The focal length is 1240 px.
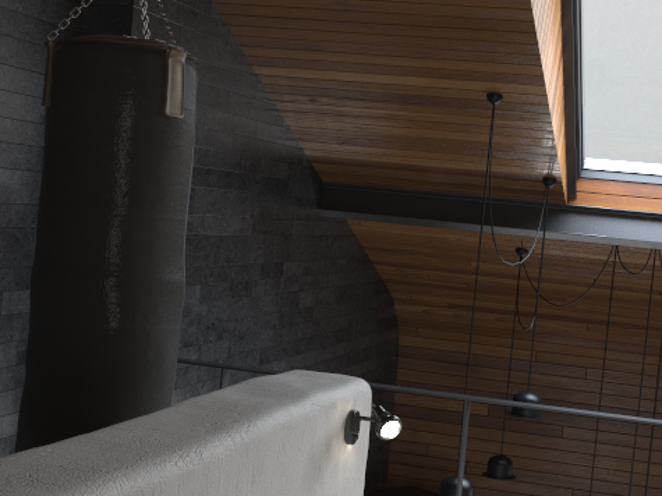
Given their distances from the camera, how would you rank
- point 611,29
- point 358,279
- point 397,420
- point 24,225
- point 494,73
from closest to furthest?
point 397,420 < point 24,225 < point 494,73 < point 611,29 < point 358,279

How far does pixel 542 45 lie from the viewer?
5.19 metres

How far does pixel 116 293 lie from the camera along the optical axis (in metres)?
3.49

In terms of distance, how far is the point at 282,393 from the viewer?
2786mm

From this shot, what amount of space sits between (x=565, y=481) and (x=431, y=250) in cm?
225

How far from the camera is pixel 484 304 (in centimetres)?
853

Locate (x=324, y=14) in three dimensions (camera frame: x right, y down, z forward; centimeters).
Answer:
(-3, -98, 522)

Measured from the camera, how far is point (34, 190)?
450 centimetres

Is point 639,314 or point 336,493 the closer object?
point 336,493

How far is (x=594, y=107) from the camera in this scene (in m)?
6.35

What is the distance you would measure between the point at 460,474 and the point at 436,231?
10.4 feet

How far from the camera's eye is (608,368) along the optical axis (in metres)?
8.66

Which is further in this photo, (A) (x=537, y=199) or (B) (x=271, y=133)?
(A) (x=537, y=199)

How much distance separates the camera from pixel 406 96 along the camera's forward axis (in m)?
5.78

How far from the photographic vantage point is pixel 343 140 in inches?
252

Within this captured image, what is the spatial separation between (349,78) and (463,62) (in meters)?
0.62

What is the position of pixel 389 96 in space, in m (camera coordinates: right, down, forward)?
(0.28, -0.71, 5.81)

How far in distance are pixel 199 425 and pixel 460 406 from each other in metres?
6.81

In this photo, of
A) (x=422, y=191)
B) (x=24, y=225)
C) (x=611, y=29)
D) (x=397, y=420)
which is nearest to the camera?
(x=397, y=420)

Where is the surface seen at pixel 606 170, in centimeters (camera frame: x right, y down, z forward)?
(149, -42, 661)

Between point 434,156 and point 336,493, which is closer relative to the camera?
point 336,493

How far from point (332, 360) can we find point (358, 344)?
568mm

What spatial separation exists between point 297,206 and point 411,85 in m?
1.22
